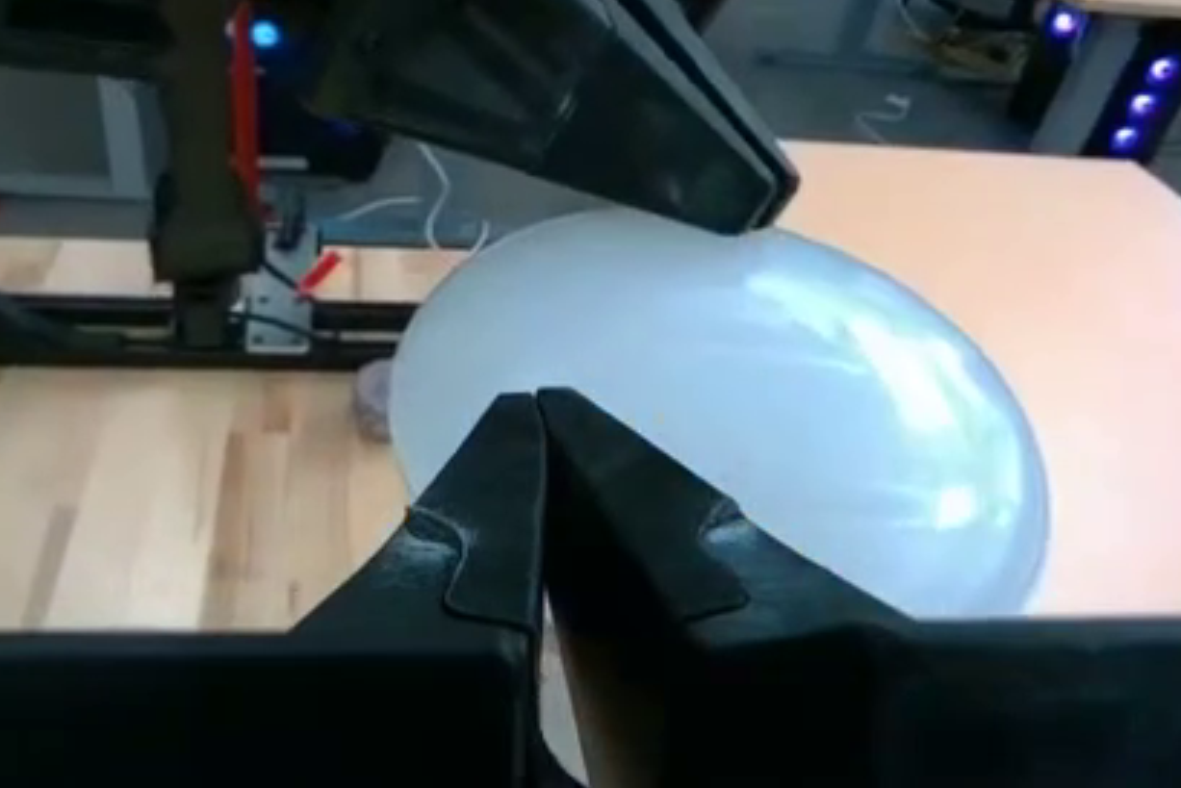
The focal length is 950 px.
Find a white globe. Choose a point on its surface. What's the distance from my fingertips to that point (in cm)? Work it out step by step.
Where the fingertips would meet: at (567, 438), depth ≈ 10.9 cm
White globe: at (746, 342), depth ≈ 13.9 cm
Forward = object depth - fingertip depth = 13.9 - 10.9 = 3.0 cm
Right of the fingertips ≈ 2.9 cm
Down from the fingertips ≈ -0.9 cm
Total distance = √(forward² + right² + down²) = √(3.0² + 2.9² + (-0.9)²) = 4.3 cm
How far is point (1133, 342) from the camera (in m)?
0.927
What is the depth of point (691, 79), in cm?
16.3
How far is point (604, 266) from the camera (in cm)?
15.3
